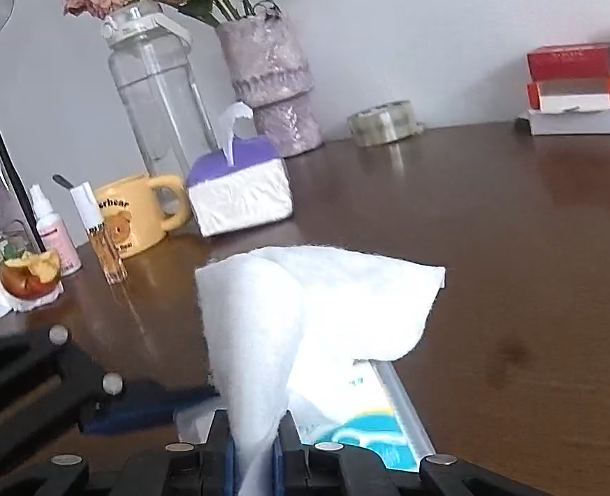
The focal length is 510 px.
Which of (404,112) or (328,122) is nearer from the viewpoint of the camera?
(404,112)

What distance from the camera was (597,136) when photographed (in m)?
0.517

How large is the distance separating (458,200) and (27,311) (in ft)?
1.479

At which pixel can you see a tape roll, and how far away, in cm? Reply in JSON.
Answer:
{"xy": [383, 122], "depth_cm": 71.5}

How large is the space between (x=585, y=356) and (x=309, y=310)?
15.2cm

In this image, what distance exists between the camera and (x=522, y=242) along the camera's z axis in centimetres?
33.7

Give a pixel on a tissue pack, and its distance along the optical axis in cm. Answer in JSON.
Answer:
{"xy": [237, 193], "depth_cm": 50.0}

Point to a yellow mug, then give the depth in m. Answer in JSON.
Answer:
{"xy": [131, 214], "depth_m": 0.552}

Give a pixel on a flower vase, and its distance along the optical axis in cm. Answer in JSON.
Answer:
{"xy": [271, 75], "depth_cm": 76.2}

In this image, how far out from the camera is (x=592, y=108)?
50.7 centimetres

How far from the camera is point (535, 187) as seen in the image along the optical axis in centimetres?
42.7

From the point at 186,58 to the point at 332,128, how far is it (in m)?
0.289

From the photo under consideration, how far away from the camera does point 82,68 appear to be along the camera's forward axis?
1.152m

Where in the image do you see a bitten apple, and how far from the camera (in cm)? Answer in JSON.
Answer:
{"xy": [30, 276], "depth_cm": 48.7}

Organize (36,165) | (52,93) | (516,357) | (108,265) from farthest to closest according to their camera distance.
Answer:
(36,165) → (52,93) → (108,265) → (516,357)

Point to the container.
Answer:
[372,417]

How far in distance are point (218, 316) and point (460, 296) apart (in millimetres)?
198

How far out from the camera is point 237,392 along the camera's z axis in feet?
0.389

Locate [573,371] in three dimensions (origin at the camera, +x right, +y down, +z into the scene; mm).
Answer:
(122, 52, 207)

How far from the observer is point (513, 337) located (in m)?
0.245

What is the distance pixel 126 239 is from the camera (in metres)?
0.551

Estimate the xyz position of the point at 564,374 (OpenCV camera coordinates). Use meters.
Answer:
(0.118, 0.053, 0.208)
